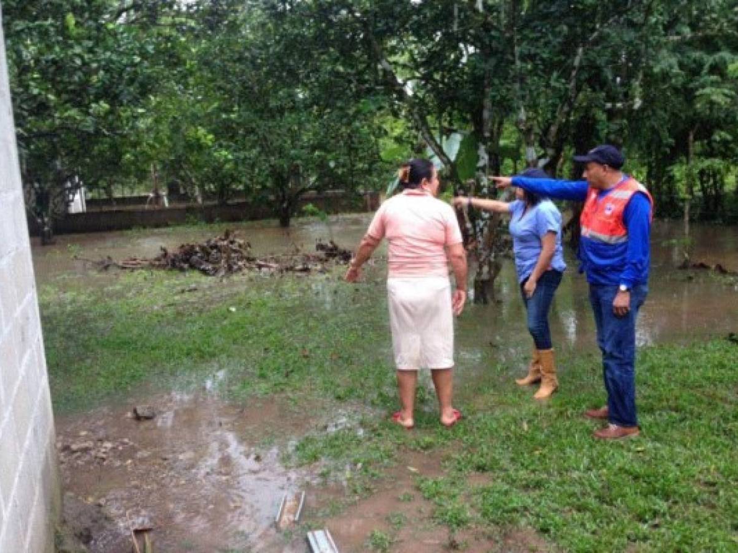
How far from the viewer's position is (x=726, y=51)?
12469 mm

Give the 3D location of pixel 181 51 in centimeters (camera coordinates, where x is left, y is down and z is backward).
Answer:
(250, -301, -930)

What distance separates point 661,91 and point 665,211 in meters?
10.2

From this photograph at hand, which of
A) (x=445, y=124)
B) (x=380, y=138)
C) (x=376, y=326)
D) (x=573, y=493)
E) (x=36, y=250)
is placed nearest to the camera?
(x=573, y=493)

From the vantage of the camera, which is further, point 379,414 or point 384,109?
point 384,109

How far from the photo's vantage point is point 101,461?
4.75 metres

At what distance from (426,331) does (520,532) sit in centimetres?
160

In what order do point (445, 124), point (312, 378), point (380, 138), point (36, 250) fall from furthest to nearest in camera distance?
point (36, 250), point (380, 138), point (445, 124), point (312, 378)

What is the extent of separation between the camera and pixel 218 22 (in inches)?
449

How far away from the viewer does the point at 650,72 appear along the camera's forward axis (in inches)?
379

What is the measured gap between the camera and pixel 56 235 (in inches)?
969

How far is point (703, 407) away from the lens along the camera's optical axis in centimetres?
481

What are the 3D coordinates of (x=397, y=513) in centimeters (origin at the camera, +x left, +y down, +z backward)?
(-15, 128, -375)

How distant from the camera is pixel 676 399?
4992mm

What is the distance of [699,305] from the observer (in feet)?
28.0

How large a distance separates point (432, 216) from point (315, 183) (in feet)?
56.0

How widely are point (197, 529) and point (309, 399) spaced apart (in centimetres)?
202

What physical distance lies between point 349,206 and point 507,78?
19.3 m

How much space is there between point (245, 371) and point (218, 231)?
16.8 m

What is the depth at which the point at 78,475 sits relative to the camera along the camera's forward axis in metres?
4.54

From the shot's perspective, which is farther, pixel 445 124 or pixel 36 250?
pixel 36 250

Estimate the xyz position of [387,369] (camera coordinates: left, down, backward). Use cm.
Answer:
(-17, 85, -636)

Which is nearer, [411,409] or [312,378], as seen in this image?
[411,409]
